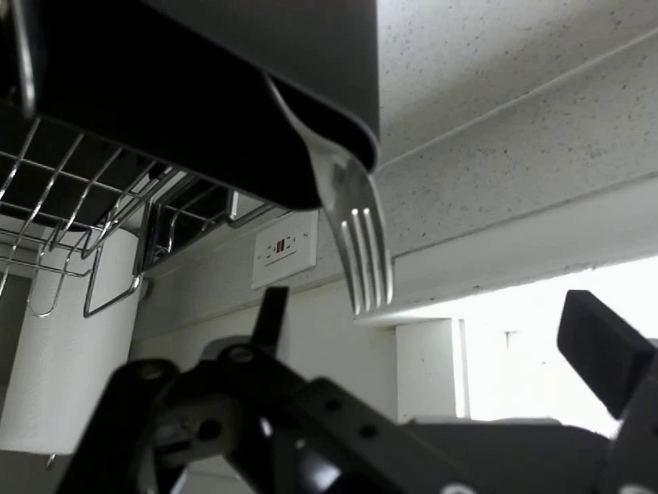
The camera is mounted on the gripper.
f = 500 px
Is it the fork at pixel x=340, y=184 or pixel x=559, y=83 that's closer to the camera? the fork at pixel x=340, y=184
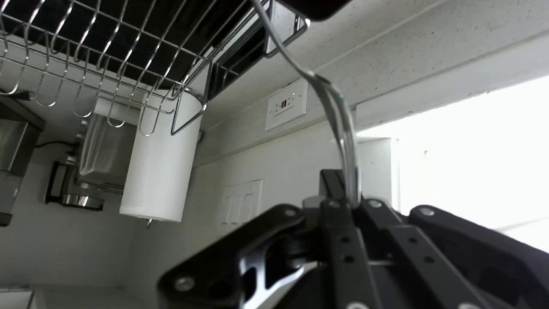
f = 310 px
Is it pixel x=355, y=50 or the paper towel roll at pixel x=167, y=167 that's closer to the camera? pixel x=355, y=50
